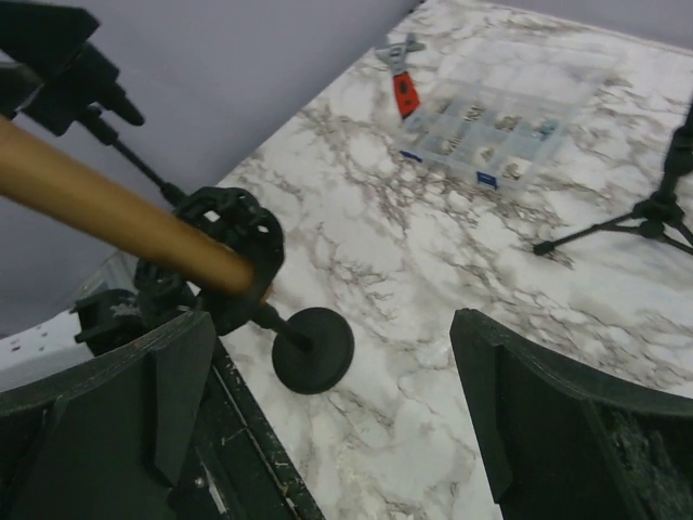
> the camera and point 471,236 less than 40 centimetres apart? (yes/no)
no
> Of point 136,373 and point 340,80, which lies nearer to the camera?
point 136,373
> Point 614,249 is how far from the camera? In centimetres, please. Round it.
approximately 46 centimetres
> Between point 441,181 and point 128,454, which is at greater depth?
point 441,181
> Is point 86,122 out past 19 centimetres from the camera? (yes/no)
yes
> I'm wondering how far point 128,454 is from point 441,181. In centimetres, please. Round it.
approximately 55 centimetres
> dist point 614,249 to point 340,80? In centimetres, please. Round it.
approximately 56 centimetres
